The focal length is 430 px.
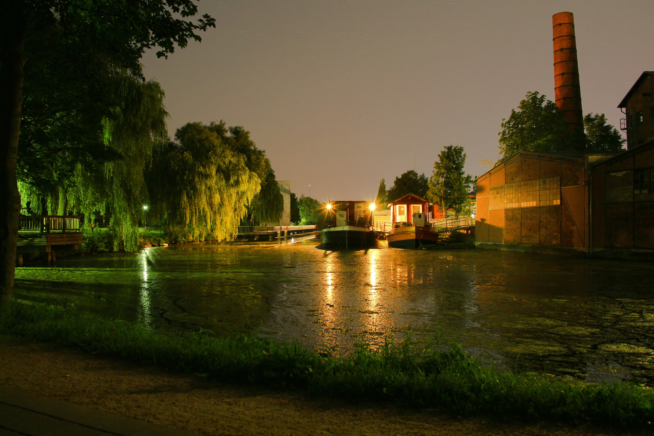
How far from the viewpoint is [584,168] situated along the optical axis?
23.4 metres

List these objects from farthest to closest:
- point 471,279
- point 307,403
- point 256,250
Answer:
1. point 256,250
2. point 471,279
3. point 307,403

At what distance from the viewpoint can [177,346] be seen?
4934 mm

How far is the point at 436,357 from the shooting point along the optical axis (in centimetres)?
482

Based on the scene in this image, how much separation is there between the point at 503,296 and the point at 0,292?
1080 cm

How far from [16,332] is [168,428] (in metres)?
3.78

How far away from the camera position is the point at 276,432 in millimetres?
3102

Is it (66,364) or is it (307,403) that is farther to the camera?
(66,364)

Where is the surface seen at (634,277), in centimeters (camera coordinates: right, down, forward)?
(1066, 207, 1477)

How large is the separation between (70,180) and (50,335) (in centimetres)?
1443

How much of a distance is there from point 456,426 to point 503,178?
29214mm

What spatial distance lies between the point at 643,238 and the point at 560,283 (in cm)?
1094

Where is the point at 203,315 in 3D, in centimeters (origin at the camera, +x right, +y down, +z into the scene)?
(-251, 199, 866)

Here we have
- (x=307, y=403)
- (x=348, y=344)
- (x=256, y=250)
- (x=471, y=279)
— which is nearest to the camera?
(x=307, y=403)

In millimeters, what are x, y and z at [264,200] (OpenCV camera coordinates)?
(-6735, -1849, 46031)

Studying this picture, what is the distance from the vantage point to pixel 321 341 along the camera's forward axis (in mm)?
6691

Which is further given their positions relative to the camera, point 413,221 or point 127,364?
point 413,221

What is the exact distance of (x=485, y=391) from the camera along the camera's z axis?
3725 millimetres

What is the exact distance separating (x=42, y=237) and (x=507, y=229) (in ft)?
89.4

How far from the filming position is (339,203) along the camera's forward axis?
65.4 metres

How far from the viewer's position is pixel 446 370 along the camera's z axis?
4.35 meters

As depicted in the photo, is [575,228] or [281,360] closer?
[281,360]

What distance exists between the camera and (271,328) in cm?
765
